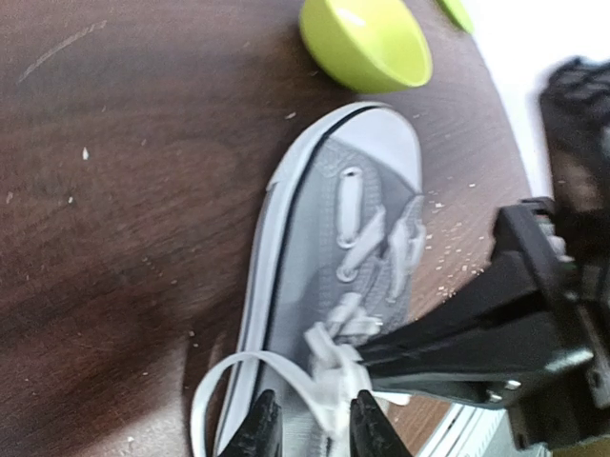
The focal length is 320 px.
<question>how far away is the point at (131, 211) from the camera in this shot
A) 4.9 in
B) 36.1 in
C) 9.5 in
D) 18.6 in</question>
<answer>A</answer>
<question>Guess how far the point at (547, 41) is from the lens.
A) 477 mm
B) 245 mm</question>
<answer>A</answer>
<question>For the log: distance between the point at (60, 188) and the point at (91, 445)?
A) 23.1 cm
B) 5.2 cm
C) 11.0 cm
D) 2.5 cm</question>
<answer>C</answer>
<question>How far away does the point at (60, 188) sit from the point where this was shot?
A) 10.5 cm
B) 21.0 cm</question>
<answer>A</answer>
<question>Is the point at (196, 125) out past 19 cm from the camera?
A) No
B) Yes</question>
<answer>A</answer>
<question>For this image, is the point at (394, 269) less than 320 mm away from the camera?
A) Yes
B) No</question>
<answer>A</answer>
